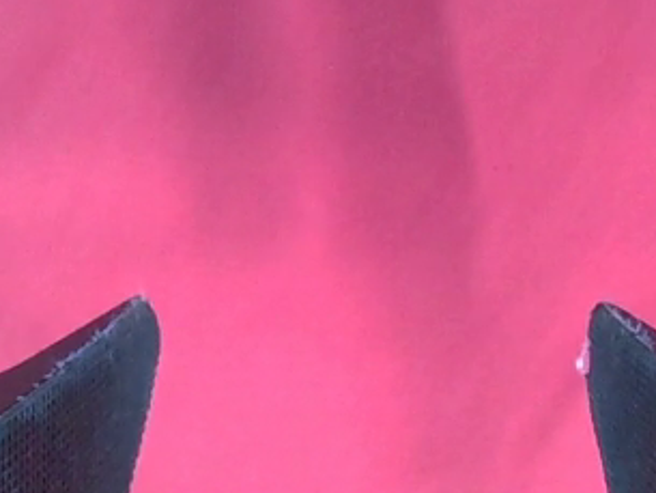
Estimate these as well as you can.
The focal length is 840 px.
Q: What depth does the camera see point (360, 78) at?
A: The scene depth at point (360, 78) is 189 millimeters.
Q: Quick sanity check: point (592, 141) more than 300 millimeters out from the camera? Return a boolean.
A: false
Q: I need to know: is point (244, 491) nearer the camera than point (274, 97) is? Return a boolean.
A: false
Q: Measure the straight-line distance from point (274, 97) to point (259, 285).
A: A string stretched from point (274, 97) to point (259, 285) would measure 49 millimeters.
Q: What depth would a depth sensor at the camera report for point (259, 285)?
A: From the look of it, point (259, 285) is 214 millimeters from the camera.
Q: Report the depth value at point (274, 108).
A: From the viewpoint of this photo, point (274, 108) is 194 millimeters away.
Q: what depth is point (179, 132) at
A: From the look of it, point (179, 132) is 198 millimeters from the camera.
Q: Judging from the image, how far is point (592, 141) from point (274, 108)?
A: Straight-line distance, point (592, 141) to point (274, 108): 74 millimeters.
